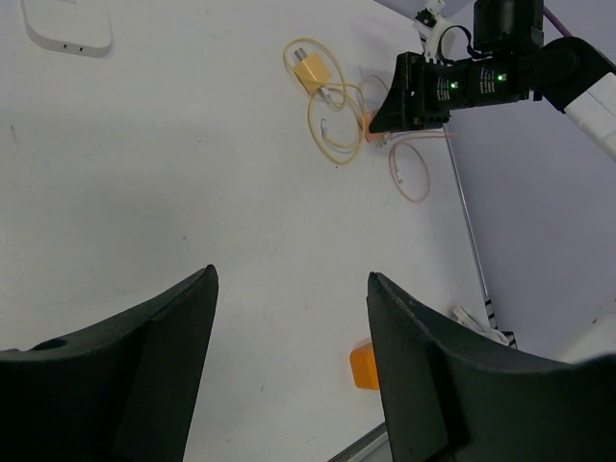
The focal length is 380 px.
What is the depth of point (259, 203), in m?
0.446
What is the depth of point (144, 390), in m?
0.084
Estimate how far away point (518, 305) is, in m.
0.800
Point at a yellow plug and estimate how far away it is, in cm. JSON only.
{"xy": [311, 69], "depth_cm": 51.8}
